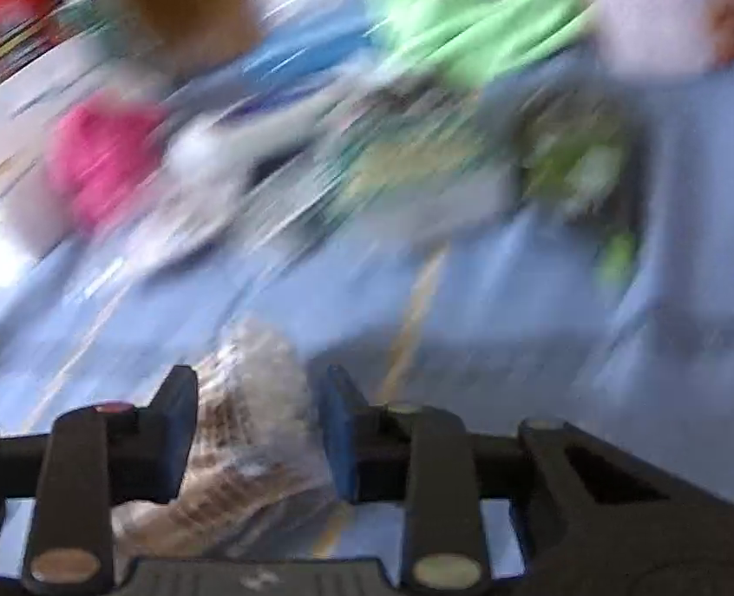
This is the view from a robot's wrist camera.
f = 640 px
Camera distance of pixel x=602, y=167? I need it in m. Leave out the unit.
=> 0.177
Camera distance of pixel x=605, y=16? I need it in m. Leave out the unit.
=> 0.217
Camera distance of pixel x=462, y=110? I need it in m. Leave out the unit.
=> 0.211
Camera distance of pixel x=30, y=72? I need it in m. Leave out the unit.
=> 0.368
Camera distance of pixel x=286, y=180? I need it in m. Leave out the unit.
=> 0.263
Camera distance of pixel x=702, y=160? I need it in m. Leave out the unit.
=> 0.176
What's the camera's distance to pixel x=652, y=235? I need it in m. Leave out the unit.
=> 0.167
How distant is pixel x=30, y=72 from pixel x=702, y=160? I need it in m. Leave out the unit.
=> 0.393
